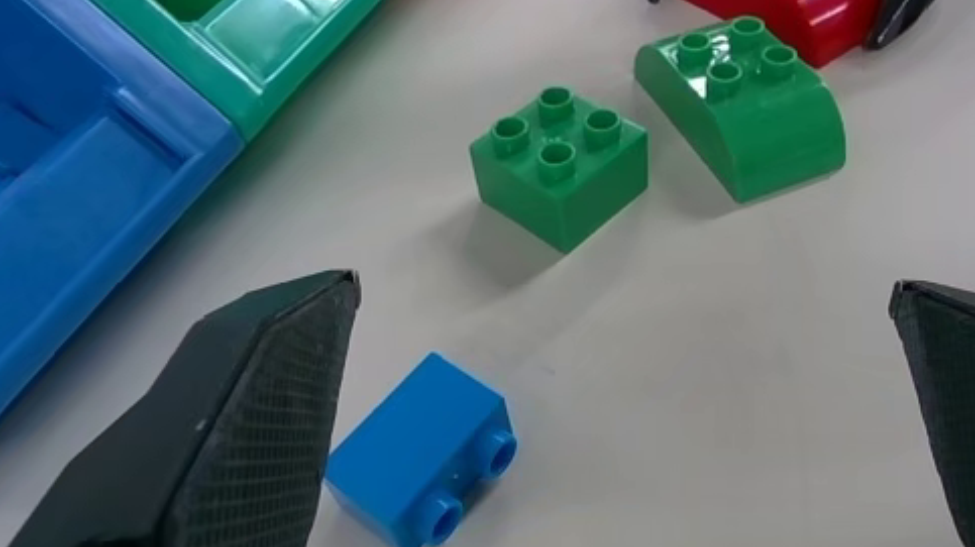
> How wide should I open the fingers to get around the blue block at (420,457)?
33 millimetres
